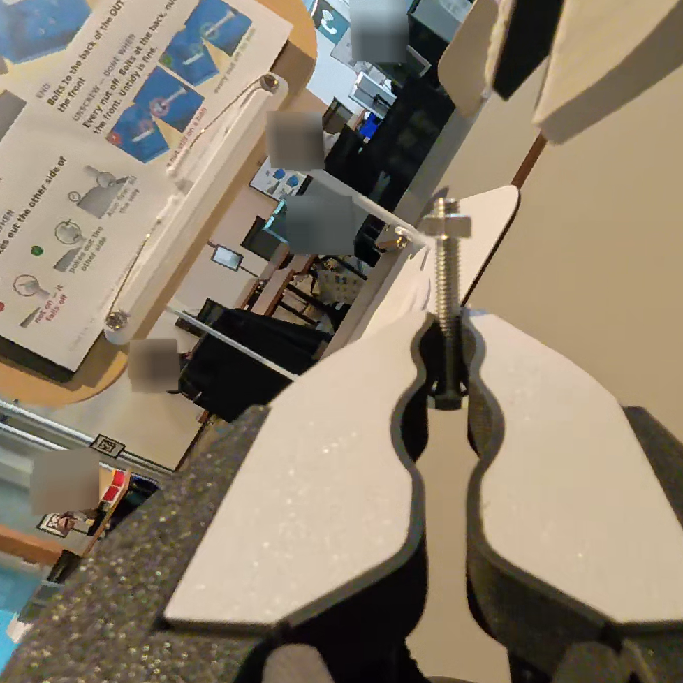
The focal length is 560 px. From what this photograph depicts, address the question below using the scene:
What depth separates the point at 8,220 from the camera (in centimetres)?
41.3

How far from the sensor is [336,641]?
0.067 m

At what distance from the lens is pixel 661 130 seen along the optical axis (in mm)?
249

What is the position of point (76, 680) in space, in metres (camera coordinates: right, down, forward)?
(-0.026, 0.035, 0.063)

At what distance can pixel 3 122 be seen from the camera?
16.37 inches

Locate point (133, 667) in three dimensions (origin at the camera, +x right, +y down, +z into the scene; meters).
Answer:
(-0.020, 0.035, 0.063)

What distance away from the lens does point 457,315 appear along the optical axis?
0.387 feet

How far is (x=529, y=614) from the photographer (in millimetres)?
64

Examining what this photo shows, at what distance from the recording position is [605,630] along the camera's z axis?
0.058m

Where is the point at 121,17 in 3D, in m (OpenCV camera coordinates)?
(-0.136, -0.213, 0.421)

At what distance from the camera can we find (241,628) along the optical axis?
0.214 feet

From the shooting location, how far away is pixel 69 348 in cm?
41.4
